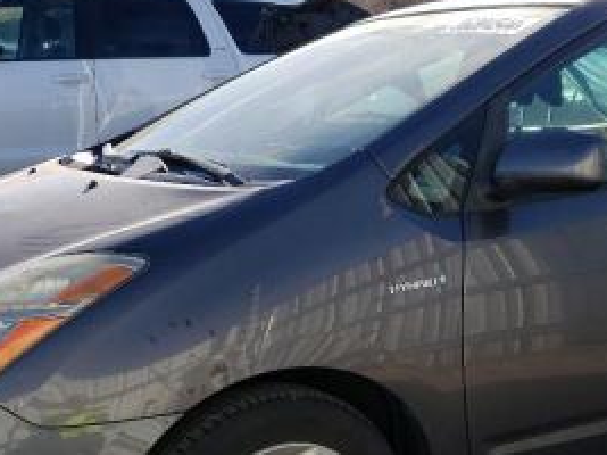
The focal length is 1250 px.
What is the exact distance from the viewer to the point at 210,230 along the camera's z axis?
9.64ft

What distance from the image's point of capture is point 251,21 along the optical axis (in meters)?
10.2

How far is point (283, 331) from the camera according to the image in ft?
9.43

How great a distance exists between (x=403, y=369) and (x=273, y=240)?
0.45 meters

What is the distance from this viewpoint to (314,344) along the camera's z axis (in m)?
2.91

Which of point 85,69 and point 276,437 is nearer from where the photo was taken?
point 276,437

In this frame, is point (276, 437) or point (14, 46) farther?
point (14, 46)

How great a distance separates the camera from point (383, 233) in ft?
9.98

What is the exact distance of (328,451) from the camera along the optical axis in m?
2.95

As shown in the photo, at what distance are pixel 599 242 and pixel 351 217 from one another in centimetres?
72

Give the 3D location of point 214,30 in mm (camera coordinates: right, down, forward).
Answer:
(-679, -1524, 10003)

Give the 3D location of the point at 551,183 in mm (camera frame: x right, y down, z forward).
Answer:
(618, -112, 3090)

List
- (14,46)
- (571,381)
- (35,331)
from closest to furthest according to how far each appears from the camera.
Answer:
(35,331)
(571,381)
(14,46)

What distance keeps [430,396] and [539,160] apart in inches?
25.5

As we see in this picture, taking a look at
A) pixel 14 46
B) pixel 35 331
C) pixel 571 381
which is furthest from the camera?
pixel 14 46

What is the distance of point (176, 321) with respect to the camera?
2793mm

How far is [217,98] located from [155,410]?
1.76 meters

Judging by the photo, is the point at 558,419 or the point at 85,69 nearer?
the point at 558,419

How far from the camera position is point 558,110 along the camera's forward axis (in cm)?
340

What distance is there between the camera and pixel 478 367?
3116 mm

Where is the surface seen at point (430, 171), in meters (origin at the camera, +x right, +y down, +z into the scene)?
(0.32, -0.14, 3.17)

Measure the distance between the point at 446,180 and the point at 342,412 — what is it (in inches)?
26.0

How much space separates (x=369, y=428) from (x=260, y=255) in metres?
0.51
